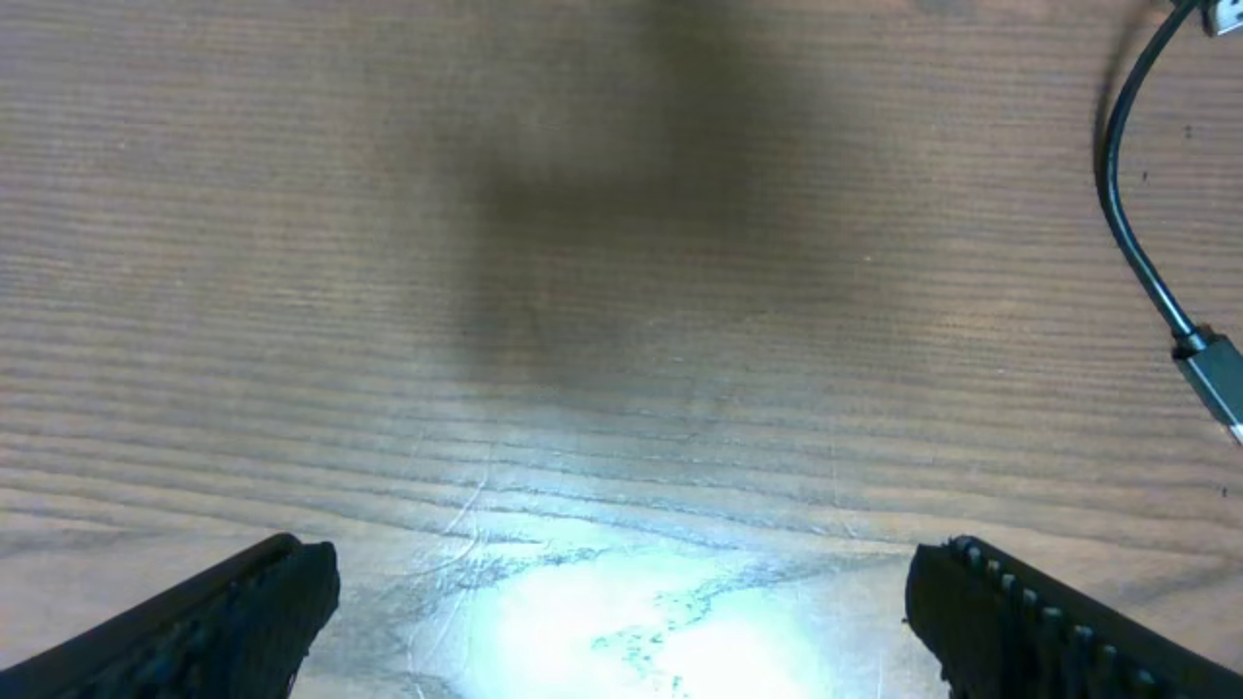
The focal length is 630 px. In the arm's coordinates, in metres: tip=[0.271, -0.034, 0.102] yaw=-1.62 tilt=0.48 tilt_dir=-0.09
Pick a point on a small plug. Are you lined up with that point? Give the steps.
Small plug: at (1210, 366)
Spot straight below the gripper: (615, 459)
Offset right in the image ≈ 0.195 m
Offset up in the image ≈ 0.033 m
Image right, in the arm's axes = (cos(yaw), sin(yaw)) = (cos(-1.62), sin(-1.62)) = (-0.049, -0.999)
Image up, in the arm's axes = (-sin(yaw), cos(yaw)) = (0.999, -0.049)
Move = offset right × image right + offset up × image up = 0.195 × (-0.049, -0.999) + 0.033 × (0.999, -0.049) = (0.023, -0.196) m
Goal = tip + move = (0.271, -0.034) + (0.023, -0.196) = (0.294, -0.230) m
Length of the move = √(0.023² + (-0.196)²) = 0.197 m
Lined up (within 0.02 m)? 0.197 ≥ 0.02, so no
